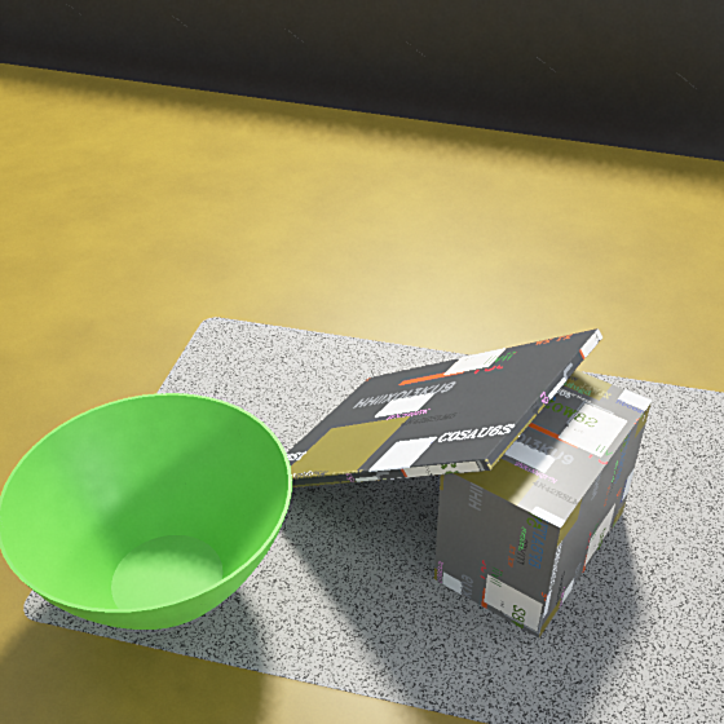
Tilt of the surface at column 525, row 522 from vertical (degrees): 0°
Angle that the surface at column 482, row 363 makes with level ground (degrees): 36°
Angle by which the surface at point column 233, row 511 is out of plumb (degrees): 34°
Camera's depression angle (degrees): 40°
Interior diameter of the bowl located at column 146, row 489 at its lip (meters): 0.125 metres
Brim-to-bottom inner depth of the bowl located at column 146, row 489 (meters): 0.063 metres
